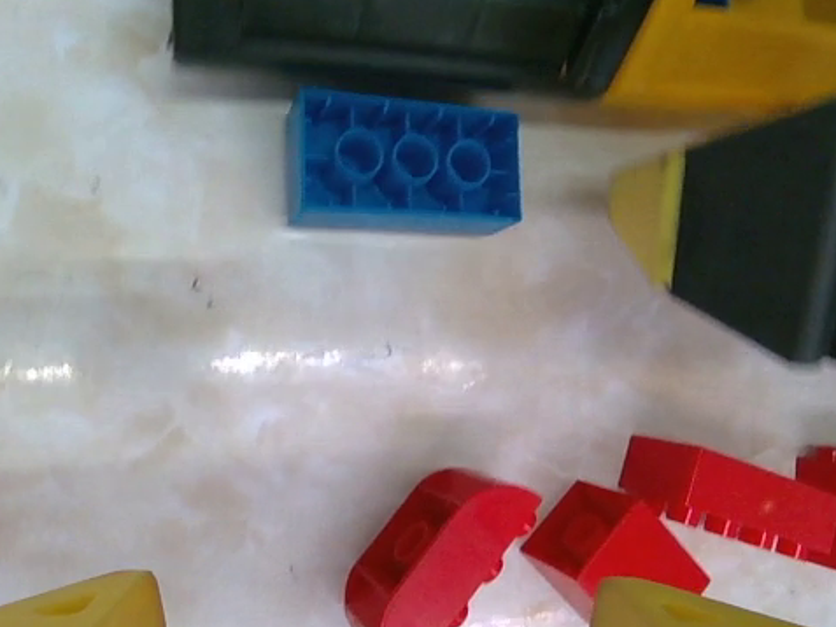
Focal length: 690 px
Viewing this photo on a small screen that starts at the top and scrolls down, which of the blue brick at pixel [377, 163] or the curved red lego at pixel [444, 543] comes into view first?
The blue brick.
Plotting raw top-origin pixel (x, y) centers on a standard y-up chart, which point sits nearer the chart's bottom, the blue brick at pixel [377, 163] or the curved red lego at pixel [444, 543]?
The blue brick.
